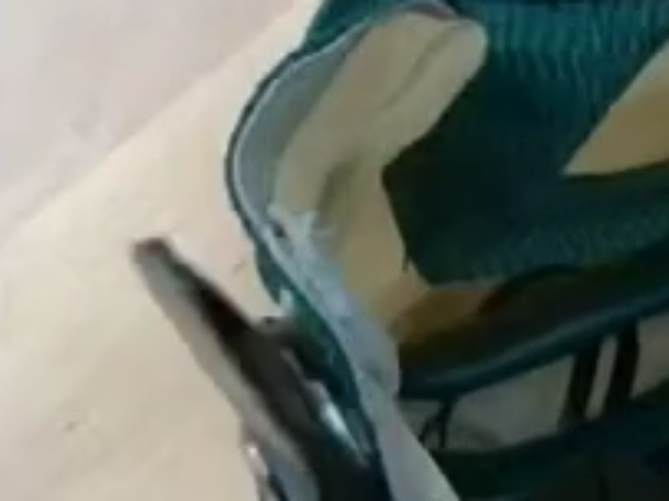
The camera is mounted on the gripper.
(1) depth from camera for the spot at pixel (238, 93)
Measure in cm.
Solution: 22.8 cm
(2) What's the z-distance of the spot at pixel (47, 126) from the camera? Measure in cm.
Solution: 22.7 cm
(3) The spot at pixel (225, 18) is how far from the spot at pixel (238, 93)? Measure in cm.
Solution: 1.6 cm
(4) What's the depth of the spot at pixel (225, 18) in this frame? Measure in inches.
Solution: 9.0 in
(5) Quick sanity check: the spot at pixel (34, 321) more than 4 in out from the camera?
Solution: yes
